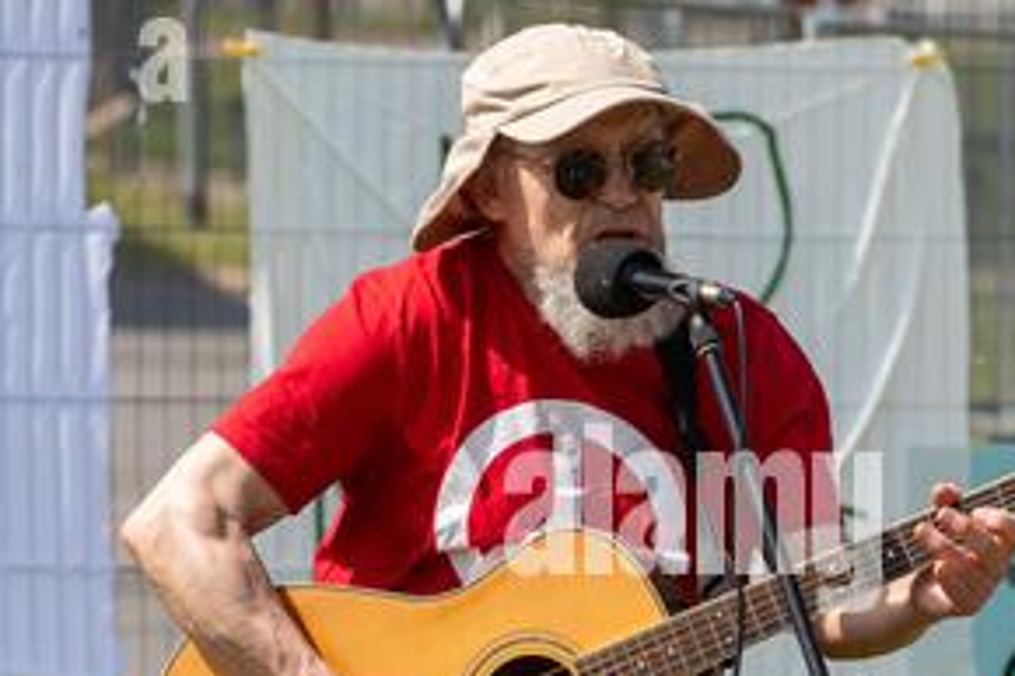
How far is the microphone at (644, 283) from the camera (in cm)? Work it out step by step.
Opposite edges: (578, 299), (733, 290)
True size across the view: about 19.6 cm
Size in the image = sqrt((733 - 578)^2 + (299 - 290)^2) = 155 px
Focal length: about 5760 px
Depth = focal length * true size / size in the image = 5760 * 19.6 / 155 = 728.4 cm
